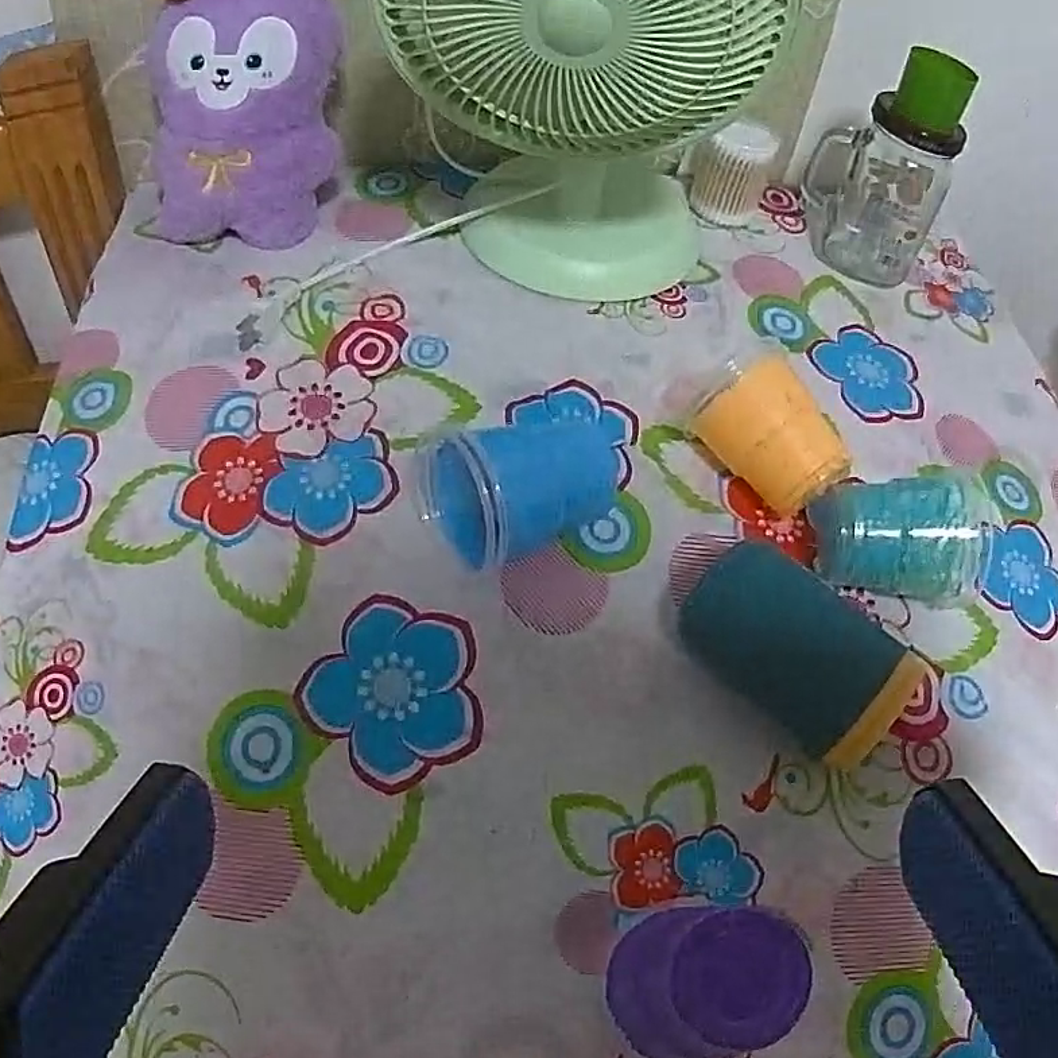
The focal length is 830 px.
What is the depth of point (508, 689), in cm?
37.9
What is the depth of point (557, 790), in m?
0.354
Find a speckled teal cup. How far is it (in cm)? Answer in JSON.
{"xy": [905, 535], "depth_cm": 38.7}
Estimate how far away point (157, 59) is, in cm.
44.4
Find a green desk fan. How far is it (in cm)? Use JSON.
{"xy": [585, 41], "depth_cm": 34.2}
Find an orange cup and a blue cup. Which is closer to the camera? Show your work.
Orange cup: pixel (770, 431), depth ≈ 41.8 cm
Blue cup: pixel (524, 492), depth ≈ 36.8 cm
Depths: 36.8 < 41.8
Closer: blue cup
